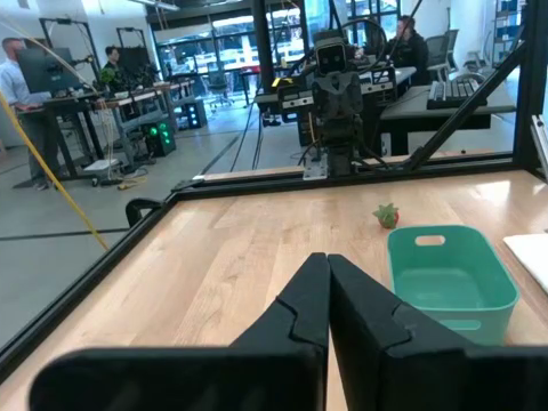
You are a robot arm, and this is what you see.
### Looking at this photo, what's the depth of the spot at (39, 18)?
Roughly 173.5 inches.

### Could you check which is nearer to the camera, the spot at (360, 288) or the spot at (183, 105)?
The spot at (360, 288).

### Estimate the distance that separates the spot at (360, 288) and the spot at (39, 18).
Roughly 218.4 inches.

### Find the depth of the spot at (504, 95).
Roughly 37.6 inches.

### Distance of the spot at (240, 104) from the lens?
Roughly 213.1 inches.

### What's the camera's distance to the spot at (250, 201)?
Roughly 30.0 inches.

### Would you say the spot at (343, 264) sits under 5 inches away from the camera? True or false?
True.

